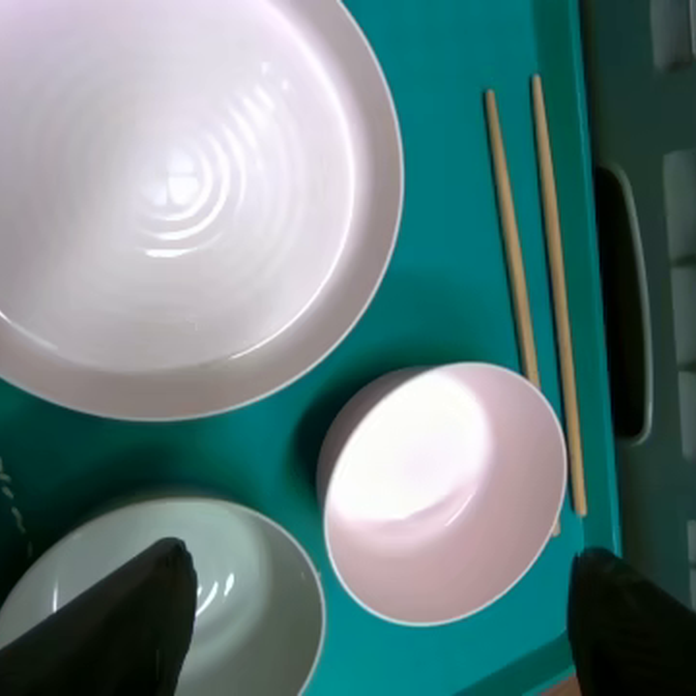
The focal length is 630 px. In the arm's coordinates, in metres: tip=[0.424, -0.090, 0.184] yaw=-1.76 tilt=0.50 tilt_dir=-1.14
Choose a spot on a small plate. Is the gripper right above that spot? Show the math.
Small plate: at (132, 157)
Spot straight below the gripper: (205, 360)
Offset right in the picture ≈ -0.024 m
Offset up in the picture ≈ 0.079 m
Picture right, in the arm's axes = (cos(yaw), sin(yaw)) = (cos(-1.76), sin(-1.76)) = (-0.188, -0.982)
Picture up, in the arm's axes = (-sin(yaw), cos(yaw)) = (0.982, -0.188)
Move = offset right × picture right + offset up × picture up = -0.024 × (-0.188, -0.982) + 0.079 × (0.982, -0.188) = (0.082, 0.009) m
New position = tip + move = (0.424, -0.090) + (0.082, 0.009) = (0.506, -0.081) m
Distance to move = √(0.082² + 0.009²) = 0.082 m
Lined up (within 0.02 m)? 0.082 ≥ 0.02, so no
